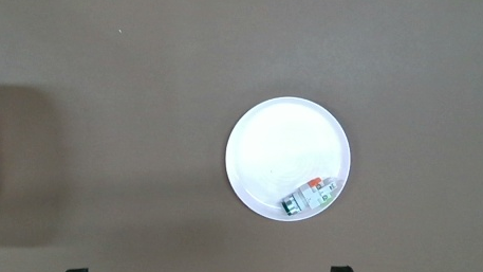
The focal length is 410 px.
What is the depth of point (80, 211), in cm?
64.1
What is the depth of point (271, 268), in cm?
63.2
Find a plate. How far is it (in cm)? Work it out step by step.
Pixel: (288, 143)
Endpoints: (226, 159), (350, 159)
Apparent span = 350 - 226 = 124 px
True span: about 18.4 cm
Distance = focal length * true span / apparent span = 410 * 18.4 / 124 = 60.8 cm
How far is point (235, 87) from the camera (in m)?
0.624
